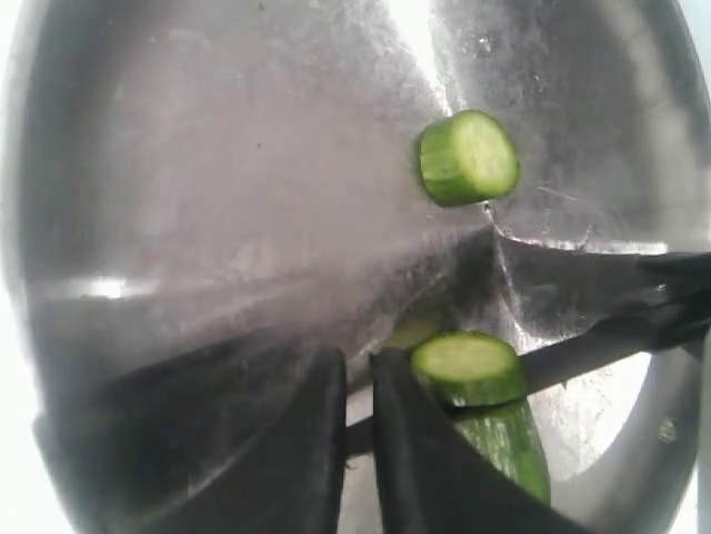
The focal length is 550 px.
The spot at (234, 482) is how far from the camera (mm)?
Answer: 69mm
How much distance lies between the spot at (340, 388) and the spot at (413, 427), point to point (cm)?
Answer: 1.9cm
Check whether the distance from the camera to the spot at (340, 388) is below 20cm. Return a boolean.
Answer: True
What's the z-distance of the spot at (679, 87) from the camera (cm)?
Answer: 20.7cm
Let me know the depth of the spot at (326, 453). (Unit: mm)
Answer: 79mm
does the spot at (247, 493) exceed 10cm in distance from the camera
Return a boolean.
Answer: False
